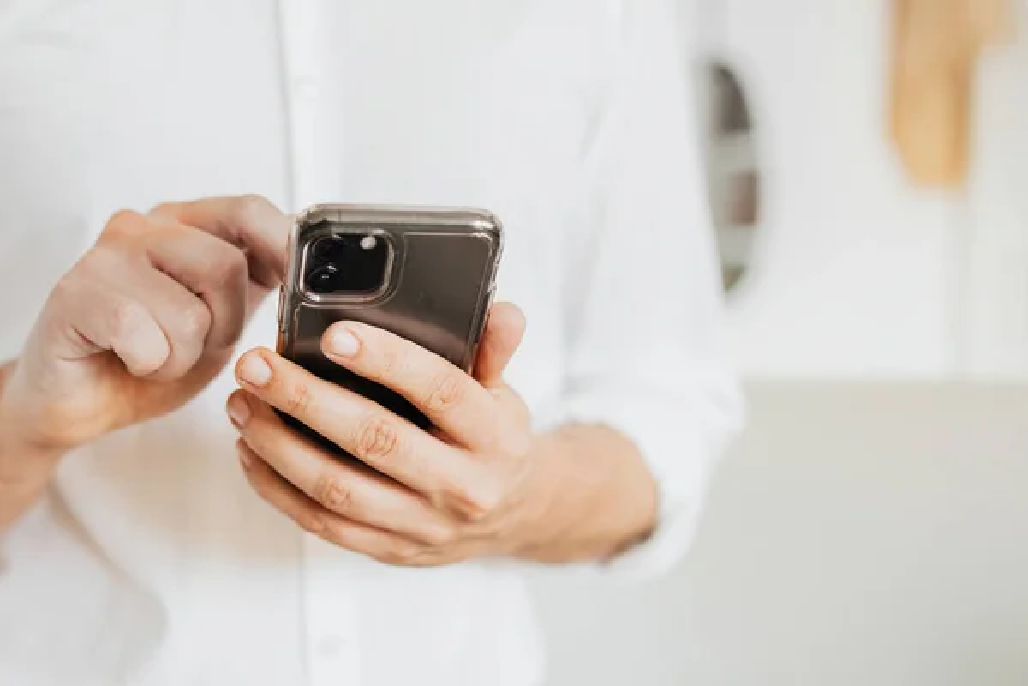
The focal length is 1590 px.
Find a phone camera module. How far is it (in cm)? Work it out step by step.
Location: (348, 264)
Edges: (305, 275), (391, 254)
Span in pixels = √((391 − 305)² + (275 − 254)²) = 89 px
Actual span ≈ 3.3 cm
Depth = focal length × actual span ÷ span in pixels = 1590 × 3.3 ÷ 89 = 59.0 cm
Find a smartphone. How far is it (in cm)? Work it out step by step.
Location: (388, 285)
Edges: (278, 316), (501, 254)
Span in pixels = √((501 − 278)² + (316 − 254)²) = 231 px
Actual span ≈ 8.8 cm
Depth = focal length × actual span ÷ span in pixels = 1590 × 8.8 ÷ 231 = 60.6 cm
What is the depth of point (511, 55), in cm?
86.3
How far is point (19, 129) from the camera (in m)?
0.793
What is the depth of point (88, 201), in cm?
79.5
